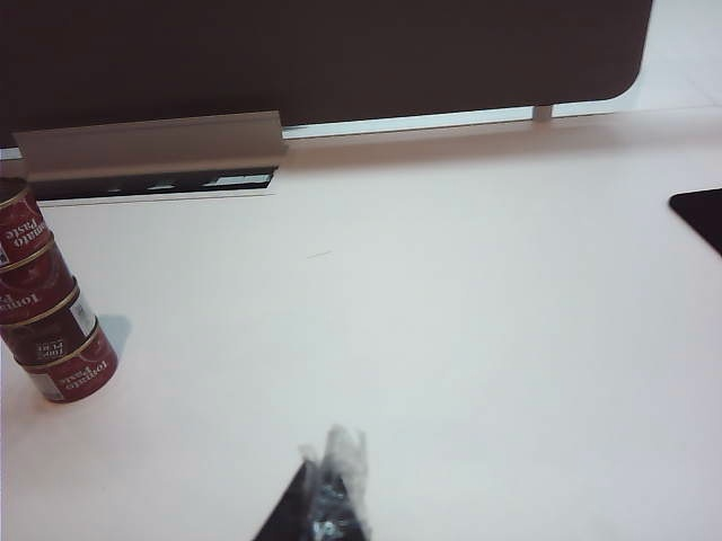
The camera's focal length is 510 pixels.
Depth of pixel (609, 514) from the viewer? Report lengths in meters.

Maybe 0.249 metres.

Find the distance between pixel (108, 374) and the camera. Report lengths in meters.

I'd estimate 0.365 metres.

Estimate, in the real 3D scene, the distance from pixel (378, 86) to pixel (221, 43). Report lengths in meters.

Somewhere around 0.193 metres.

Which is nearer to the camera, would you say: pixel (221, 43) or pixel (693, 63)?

Pixel (221, 43) is nearer the lens.

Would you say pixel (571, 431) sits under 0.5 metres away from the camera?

Yep.

